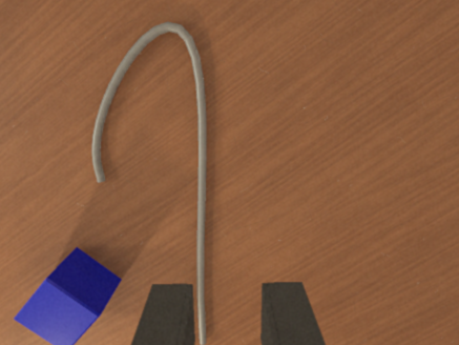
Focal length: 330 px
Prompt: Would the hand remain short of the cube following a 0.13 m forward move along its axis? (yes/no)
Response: No

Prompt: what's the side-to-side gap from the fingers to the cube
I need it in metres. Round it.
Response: 0.10 m left

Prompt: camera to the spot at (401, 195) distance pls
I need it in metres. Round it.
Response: 0.22 m

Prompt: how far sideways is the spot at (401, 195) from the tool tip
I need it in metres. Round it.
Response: 0.12 m right

